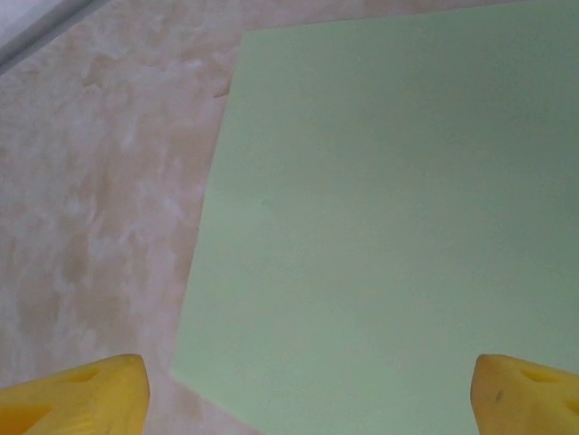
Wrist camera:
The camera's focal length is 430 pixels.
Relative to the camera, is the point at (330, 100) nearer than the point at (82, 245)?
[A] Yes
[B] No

A

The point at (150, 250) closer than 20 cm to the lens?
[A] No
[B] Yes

A

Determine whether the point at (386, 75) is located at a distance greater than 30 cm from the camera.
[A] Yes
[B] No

B

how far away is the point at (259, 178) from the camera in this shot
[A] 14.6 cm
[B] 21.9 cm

B

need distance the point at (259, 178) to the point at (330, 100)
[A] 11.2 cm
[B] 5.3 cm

B

